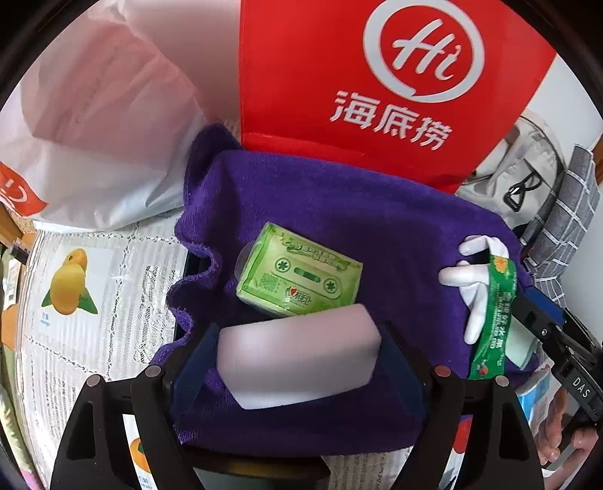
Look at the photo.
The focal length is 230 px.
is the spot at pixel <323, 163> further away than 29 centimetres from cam no
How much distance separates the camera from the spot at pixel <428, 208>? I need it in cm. 20.2 centimetres
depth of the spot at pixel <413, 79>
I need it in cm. 10.1 centimetres
